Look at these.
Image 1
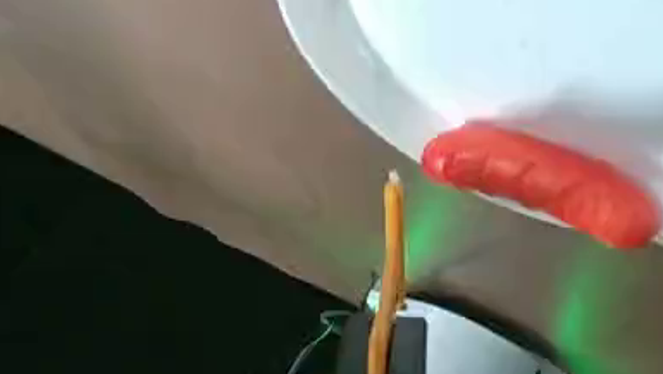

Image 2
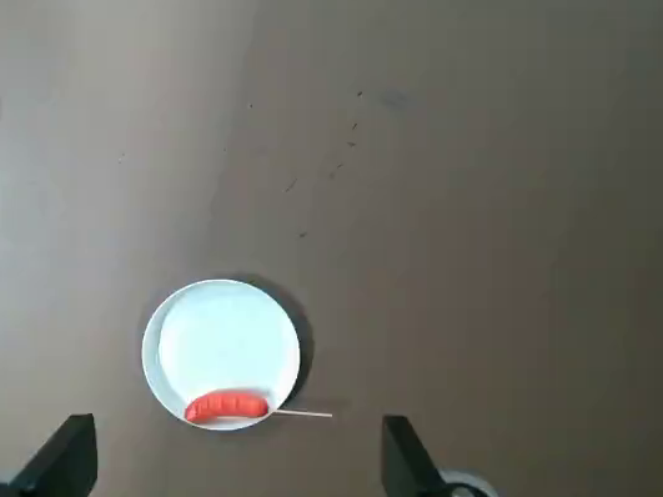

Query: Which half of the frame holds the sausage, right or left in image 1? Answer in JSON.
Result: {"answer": "right"}
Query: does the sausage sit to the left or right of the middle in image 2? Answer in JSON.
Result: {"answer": "left"}
